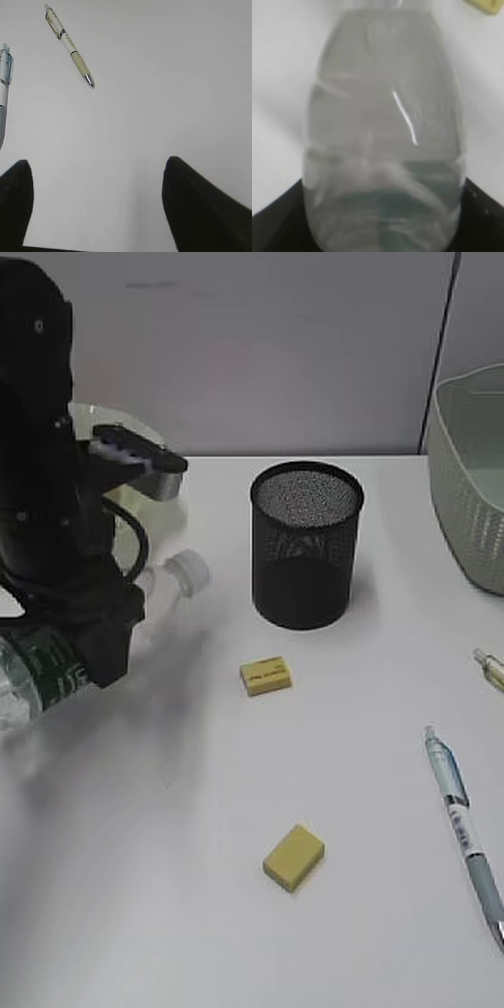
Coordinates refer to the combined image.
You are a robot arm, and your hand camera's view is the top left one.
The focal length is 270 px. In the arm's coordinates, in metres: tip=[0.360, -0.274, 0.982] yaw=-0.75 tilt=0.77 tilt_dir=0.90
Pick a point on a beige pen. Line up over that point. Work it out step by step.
Beige pen: at (68, 46)
Where the gripper would land: (110, 203)
Gap right in the image: about -0.051 m
Gap up in the image: about 0.207 m
Image right, in the arm's axes = (cos(yaw), sin(yaw)) = (cos(-0.75), sin(-0.75)) = (0.732, -0.682)
Image up, in the arm's axes = (-sin(yaw), cos(yaw)) = (0.682, 0.732)
Move = gap right * image right + gap up * image up = -0.051 * (0.732, -0.682) + 0.207 * (0.682, 0.732) = (0.104, 0.186) m
New position = tip + move = (0.360, -0.274) + (0.104, 0.186) = (0.464, -0.088) m
Length of the move = sqrt(0.104^2 + 0.186^2) = 0.213 m
Already lined up (within 0.02 m)? 0.213 >= 0.02, so no
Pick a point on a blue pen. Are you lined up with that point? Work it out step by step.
Blue pen: at (0, 97)
Where the gripper would land: (110, 203)
Gap right in the image: about -0.135 m
Gap up in the image: about 0.132 m
Image right, in the arm's axes = (cos(yaw), sin(yaw)) = (cos(-0.75), sin(-0.75)) = (0.732, -0.682)
Image up, in the arm's axes = (-sin(yaw), cos(yaw)) = (0.682, 0.732)
Move = gap right * image right + gap up * image up = -0.135 * (0.732, -0.682) + 0.132 * (0.682, 0.732) = (-0.009, 0.189) m
New position = tip + move = (0.360, -0.274) + (-0.009, 0.189) = (0.351, -0.085) m
Length of the move = sqrt((-0.009)^2 + 0.189^2) = 0.189 m
Lined up (within 0.02 m)? 0.189 >= 0.02, so no
